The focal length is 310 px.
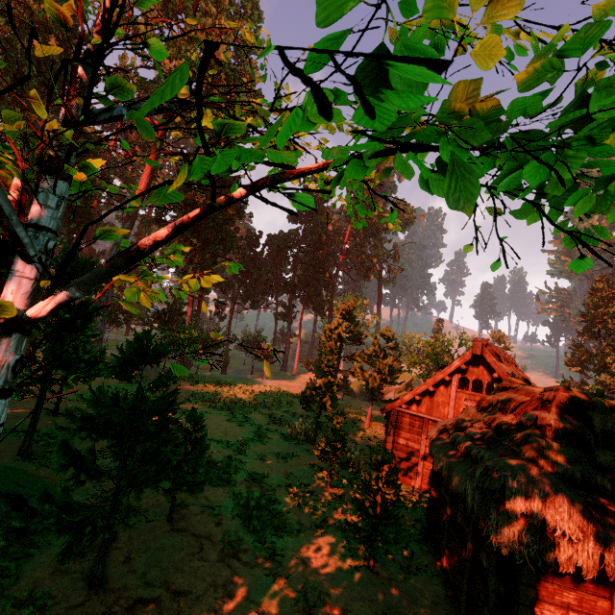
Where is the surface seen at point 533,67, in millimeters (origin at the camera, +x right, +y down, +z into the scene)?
(1626, -1722, 2209)

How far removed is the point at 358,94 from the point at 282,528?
13.5 metres

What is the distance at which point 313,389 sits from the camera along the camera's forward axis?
2086cm

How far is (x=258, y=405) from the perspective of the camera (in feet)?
93.4

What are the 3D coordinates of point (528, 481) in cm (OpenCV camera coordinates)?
(468, 370, 653)

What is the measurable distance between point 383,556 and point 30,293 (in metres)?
12.4

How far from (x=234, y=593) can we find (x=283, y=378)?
132 feet

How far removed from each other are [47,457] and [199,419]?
7.55m

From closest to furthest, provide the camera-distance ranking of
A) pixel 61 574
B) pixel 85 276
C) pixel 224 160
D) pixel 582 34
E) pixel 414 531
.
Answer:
1. pixel 224 160
2. pixel 582 34
3. pixel 85 276
4. pixel 61 574
5. pixel 414 531

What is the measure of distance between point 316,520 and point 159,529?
5.64m

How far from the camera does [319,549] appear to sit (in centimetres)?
1030

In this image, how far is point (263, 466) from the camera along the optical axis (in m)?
16.2

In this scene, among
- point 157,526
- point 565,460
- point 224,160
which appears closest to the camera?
point 224,160

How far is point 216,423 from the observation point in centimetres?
2147

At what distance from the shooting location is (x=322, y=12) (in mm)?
1002

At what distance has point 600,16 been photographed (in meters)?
2.81

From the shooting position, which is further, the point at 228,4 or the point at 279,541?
the point at 228,4

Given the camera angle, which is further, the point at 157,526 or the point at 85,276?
the point at 157,526

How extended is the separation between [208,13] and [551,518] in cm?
4403

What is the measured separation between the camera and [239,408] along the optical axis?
26.2 m

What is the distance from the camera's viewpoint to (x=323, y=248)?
54.2 metres

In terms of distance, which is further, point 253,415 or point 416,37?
point 253,415

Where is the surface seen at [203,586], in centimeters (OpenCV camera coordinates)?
(-276, 738, 813)
